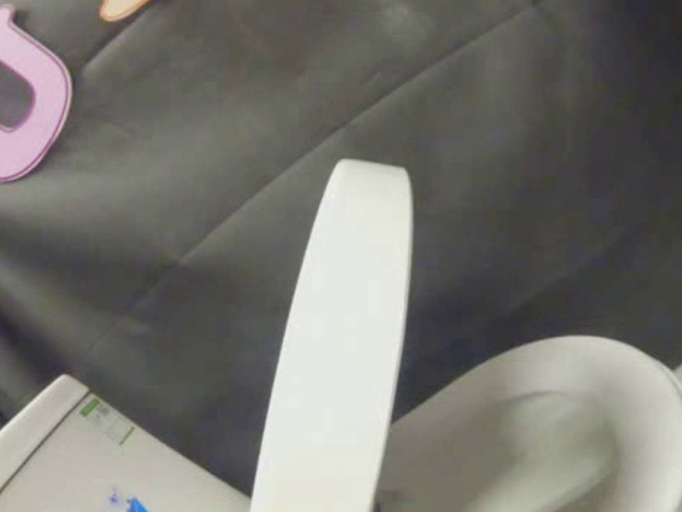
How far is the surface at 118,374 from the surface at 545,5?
39.7 in
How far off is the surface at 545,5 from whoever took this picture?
22.4 in
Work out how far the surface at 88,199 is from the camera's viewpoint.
28.3 in
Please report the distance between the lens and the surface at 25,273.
30.0 in
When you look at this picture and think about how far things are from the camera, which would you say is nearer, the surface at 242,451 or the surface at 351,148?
The surface at 351,148
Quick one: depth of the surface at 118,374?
31.6 in
